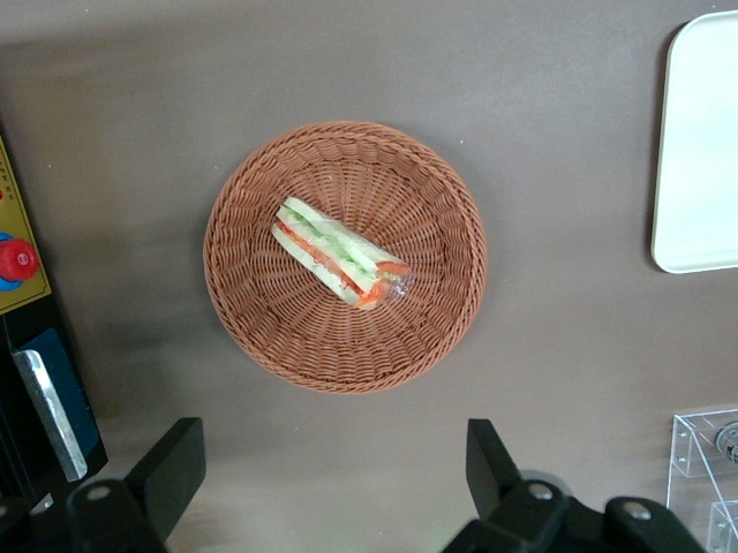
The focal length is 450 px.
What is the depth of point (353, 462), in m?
0.605
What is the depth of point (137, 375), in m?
0.562
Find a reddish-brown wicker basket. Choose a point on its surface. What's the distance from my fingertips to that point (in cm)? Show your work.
Where the fingertips would meet: at (338, 425), depth ≈ 16.3 cm
Reddish-brown wicker basket: at (364, 173), depth ≈ 47.4 cm
Ahead = object depth - fingertip depth = 47.4 - 16.3 = 31.1 cm
Right of the fingertips ≈ 0.4 cm
Down from the fingertips ≈ -16.8 cm
Distance = sqrt(ahead^2 + right^2 + down^2) = sqrt(31.1^2 + 0.4^2 + (-16.8)^2) = 35.3 cm
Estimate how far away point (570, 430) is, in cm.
59.0
